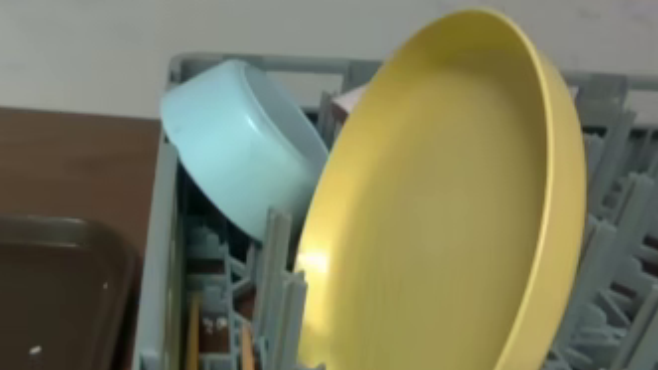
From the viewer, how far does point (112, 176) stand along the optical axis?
490 mm

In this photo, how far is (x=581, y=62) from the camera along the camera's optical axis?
61.4cm

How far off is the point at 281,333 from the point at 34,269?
182 mm

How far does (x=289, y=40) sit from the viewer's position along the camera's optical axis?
0.571m

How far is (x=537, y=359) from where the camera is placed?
0.175m

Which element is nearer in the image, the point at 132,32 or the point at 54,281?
the point at 54,281

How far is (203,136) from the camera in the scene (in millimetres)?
333

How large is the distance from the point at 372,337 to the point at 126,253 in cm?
18.5

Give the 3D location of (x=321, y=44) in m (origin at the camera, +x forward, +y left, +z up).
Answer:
(0.577, 0.010, 0.122)

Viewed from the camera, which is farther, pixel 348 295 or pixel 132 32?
pixel 132 32

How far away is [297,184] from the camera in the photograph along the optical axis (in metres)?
0.339

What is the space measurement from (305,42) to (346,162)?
0.890ft

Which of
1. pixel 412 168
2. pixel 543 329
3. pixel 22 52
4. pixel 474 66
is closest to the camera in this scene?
pixel 543 329

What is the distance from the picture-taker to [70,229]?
1.318 ft

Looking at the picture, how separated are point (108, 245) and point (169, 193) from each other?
0.141m

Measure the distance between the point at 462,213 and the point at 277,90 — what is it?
0.168 metres

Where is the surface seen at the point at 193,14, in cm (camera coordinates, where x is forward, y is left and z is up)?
(55.2, 11.8, 14.7)

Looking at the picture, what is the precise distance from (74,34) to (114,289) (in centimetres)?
28.3

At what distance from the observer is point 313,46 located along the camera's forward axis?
1.894ft

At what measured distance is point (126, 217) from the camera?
441 millimetres

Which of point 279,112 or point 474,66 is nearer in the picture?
point 474,66

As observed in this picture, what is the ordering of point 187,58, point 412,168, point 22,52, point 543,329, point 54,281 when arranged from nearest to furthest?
point 543,329, point 412,168, point 54,281, point 187,58, point 22,52

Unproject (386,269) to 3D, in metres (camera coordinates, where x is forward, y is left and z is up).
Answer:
(0.296, -0.024, -0.038)
